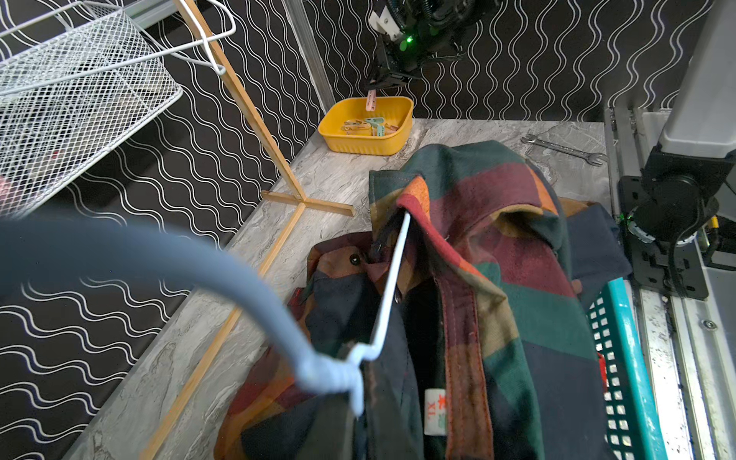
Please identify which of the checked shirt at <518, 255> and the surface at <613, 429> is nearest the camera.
the checked shirt at <518, 255>
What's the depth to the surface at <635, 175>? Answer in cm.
44.1 centimetres
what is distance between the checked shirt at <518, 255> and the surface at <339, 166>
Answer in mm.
534 millimetres
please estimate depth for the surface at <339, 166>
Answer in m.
0.679 metres
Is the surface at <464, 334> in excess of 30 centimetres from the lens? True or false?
false
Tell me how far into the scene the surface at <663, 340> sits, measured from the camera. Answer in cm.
31.2 centimetres
